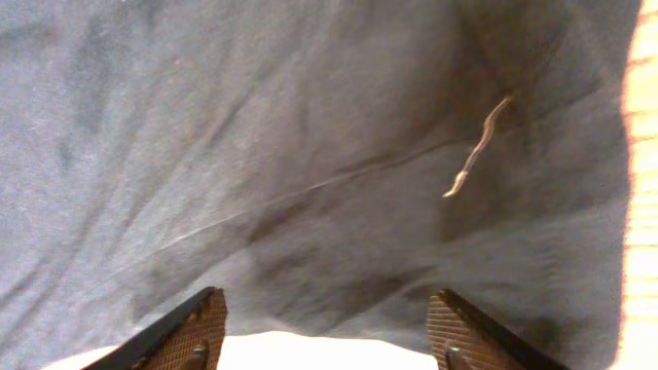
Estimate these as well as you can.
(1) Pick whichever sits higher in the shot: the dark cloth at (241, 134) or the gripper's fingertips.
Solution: The dark cloth at (241, 134).
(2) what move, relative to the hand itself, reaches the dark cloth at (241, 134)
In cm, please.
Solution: 2.9 cm to the left, 3.9 cm up and 3.9 cm forward.
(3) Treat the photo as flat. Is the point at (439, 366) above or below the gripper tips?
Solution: Below.
